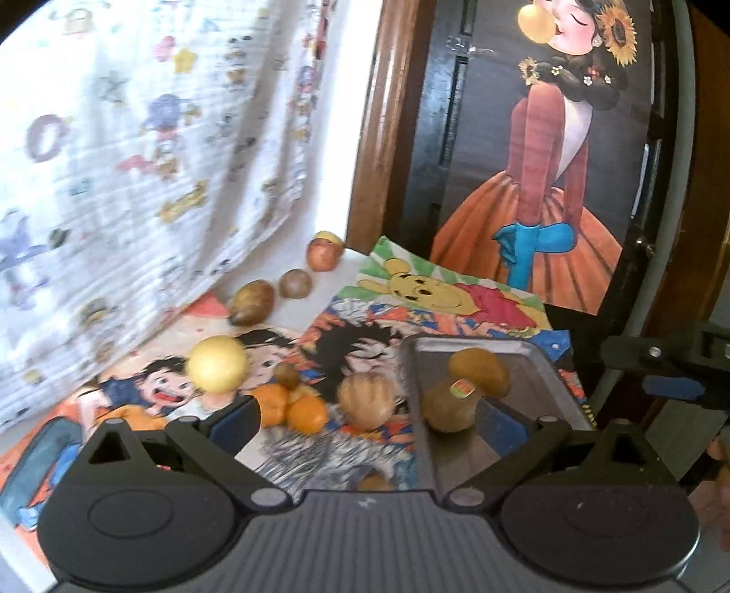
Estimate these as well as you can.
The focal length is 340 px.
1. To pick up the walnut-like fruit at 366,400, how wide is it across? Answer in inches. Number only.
2.0
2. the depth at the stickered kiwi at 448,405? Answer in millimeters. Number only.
282
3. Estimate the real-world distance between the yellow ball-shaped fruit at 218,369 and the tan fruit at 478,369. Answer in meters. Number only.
0.249
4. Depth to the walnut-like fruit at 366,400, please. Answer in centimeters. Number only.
27.3
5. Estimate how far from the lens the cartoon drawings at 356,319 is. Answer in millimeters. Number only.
476
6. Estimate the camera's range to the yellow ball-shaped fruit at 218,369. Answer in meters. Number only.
0.277
